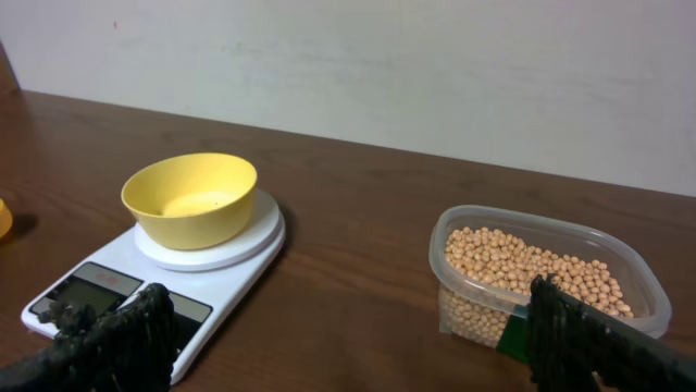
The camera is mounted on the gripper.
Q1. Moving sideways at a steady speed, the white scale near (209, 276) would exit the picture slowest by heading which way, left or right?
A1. Right

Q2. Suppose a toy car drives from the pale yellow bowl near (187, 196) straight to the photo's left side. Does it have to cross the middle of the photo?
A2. No

